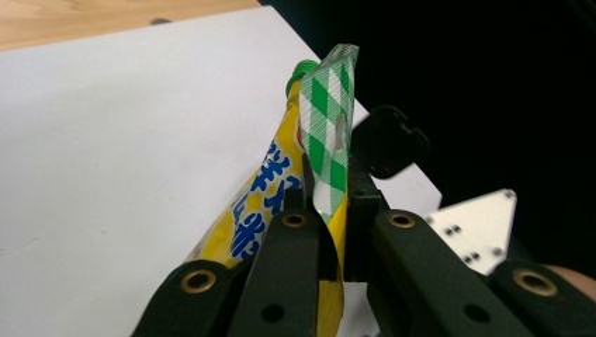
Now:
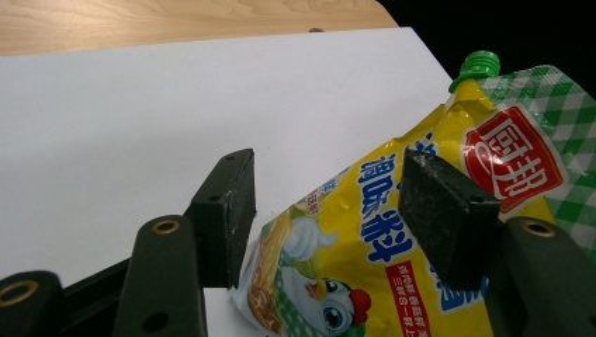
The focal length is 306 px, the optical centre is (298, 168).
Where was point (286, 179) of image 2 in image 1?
[121, 193]
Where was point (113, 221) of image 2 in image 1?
out of view
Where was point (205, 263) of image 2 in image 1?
on the gripper
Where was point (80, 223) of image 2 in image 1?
out of view
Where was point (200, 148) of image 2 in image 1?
[0, 182]
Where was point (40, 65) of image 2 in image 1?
out of view
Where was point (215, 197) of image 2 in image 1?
on the gripper
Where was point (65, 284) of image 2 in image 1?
out of view
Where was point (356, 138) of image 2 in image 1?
[206, 133]
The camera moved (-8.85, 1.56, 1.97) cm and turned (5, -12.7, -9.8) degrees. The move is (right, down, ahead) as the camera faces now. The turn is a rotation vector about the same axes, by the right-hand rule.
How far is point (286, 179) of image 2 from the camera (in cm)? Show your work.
Same point in image 1: (121, 193)
Lens distortion: small
Corrected for the turn = (121, 193) rotated by (-5, 12.7, 9.8) degrees = (198, 194)
Shift in x = 198 - 286 = -88 px
Pixels from centre = 198 - 298 = -100 px
Depth = (focal length · move right - pixels from centre · move ahead) / shift = (306 · (-8.85) - (-100) · 1.97) / (-88) = (-2708.1 - (-197)) / (-88) = -2511.1 / (-88) = 28.5 cm
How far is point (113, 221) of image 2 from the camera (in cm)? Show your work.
Same point in image 1: out of view, so can't triangulate
Estimated depth ≈ 19.8 cm
